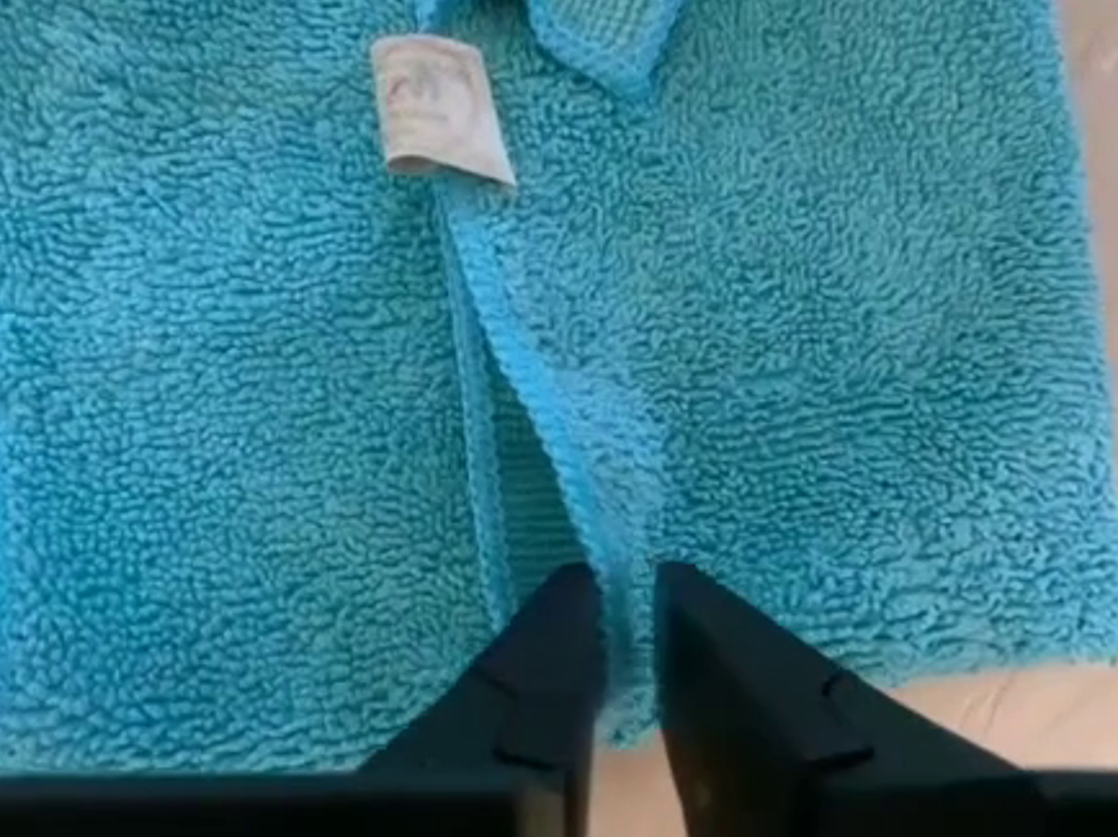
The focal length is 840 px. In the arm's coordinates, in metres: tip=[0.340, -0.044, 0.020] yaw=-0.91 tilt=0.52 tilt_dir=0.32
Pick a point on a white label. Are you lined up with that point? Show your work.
White label: at (439, 109)
Spot straight below the gripper: (583, 602)
Offset right in the picture ≈ -0.023 m
Offset up in the picture ≈ 0.075 m
Picture right, in the arm's axes = (cos(yaw), sin(yaw)) = (cos(-0.91), sin(-0.91)) = (0.614, -0.790)
Picture up, in the arm's axes = (-sin(yaw), cos(yaw)) = (0.790, 0.614)
Move = offset right · picture right + offset up · picture up = -0.023 · (0.614, -0.790) + 0.075 · (0.790, 0.614) = (0.045, 0.064) m
Goal = tip + move = (0.340, -0.044) + (0.045, 0.064) = (0.385, 0.020) m
Length of the move = √(0.045² + 0.064²) = 0.078 m
Lined up (within 0.02 m)? 0.078 ≥ 0.02, so no
